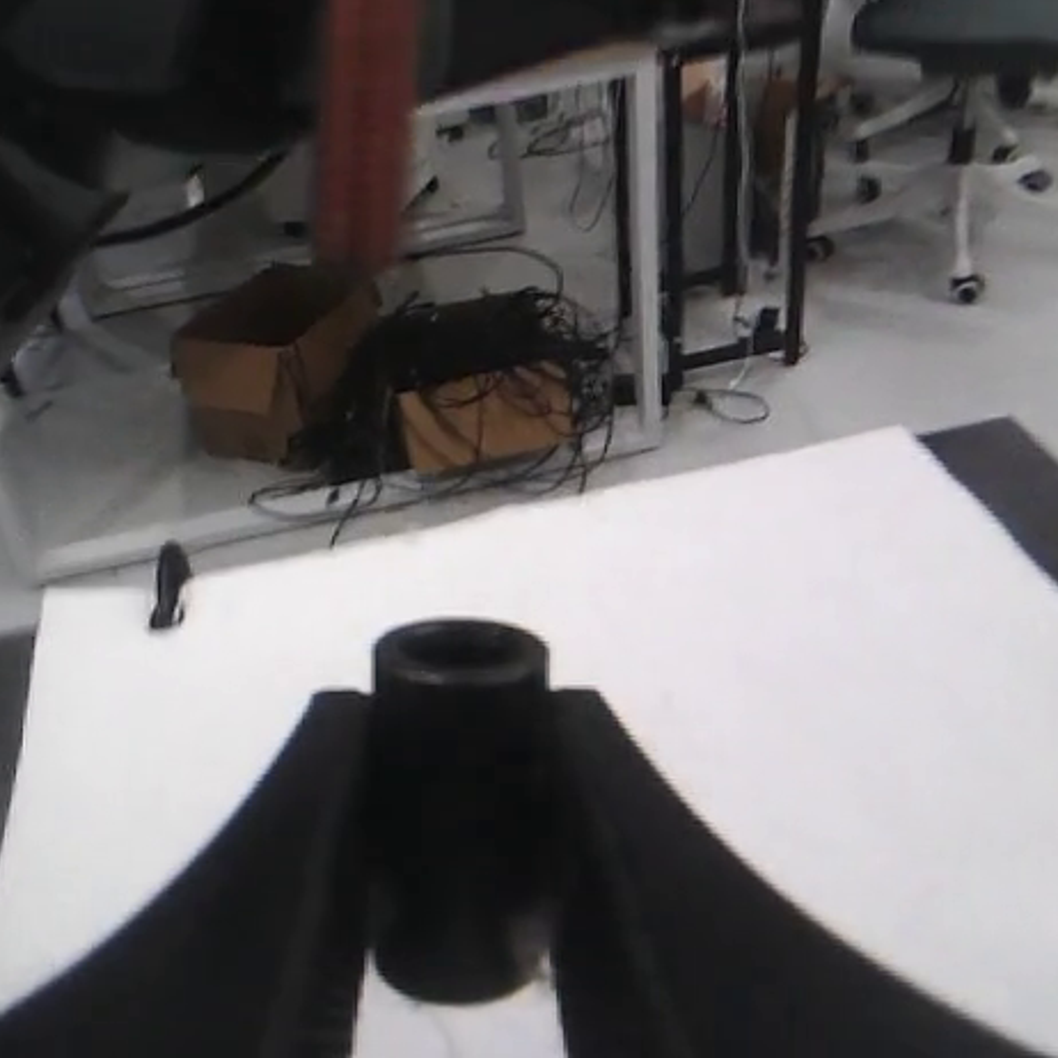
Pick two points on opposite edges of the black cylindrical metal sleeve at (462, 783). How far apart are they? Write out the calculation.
Physical size ≈ 3.6 cm
Edge pixels: (462, 619), (462, 1004)
Size in pixels = 1004 - 619 = 385 px
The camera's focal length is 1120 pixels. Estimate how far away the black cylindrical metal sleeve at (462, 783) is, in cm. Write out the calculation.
Depth = focal length · physical size / size in pixels = 1120 · 3.6 / 385 = 10.5 cm
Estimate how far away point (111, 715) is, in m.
0.66
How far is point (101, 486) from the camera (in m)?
2.19
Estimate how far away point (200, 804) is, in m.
0.59
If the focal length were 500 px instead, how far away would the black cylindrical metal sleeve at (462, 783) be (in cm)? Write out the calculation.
Depth = focal length · physical size / size in pixels = 500 · 3.6 / 385 = 4.7 cm
